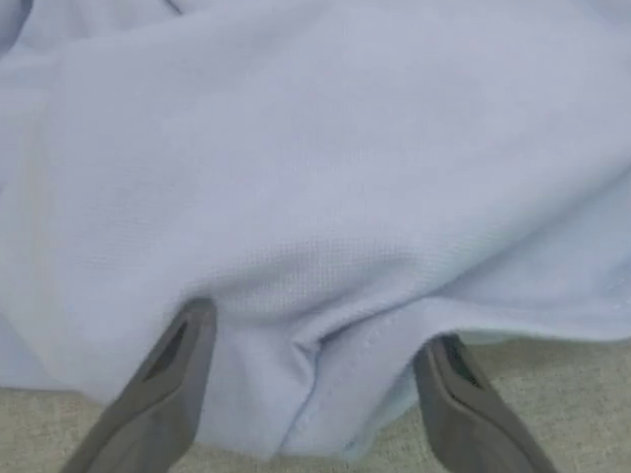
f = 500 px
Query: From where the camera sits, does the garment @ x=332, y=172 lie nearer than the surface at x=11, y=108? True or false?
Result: true
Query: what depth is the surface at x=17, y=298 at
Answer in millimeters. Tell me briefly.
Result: The surface at x=17, y=298 appears at a camera distance of 119 mm.
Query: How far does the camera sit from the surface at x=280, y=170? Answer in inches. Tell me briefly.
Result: From the viewpoint of this photo, the surface at x=280, y=170 is 4.8 in away.
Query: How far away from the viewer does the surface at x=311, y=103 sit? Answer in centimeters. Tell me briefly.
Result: In camera coordinates, the surface at x=311, y=103 has a depth of 12.9 cm.
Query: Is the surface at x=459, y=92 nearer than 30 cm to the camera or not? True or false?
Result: true
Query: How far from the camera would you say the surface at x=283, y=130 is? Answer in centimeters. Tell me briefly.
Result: The camera sees the surface at x=283, y=130 at a depth of 12.5 cm.
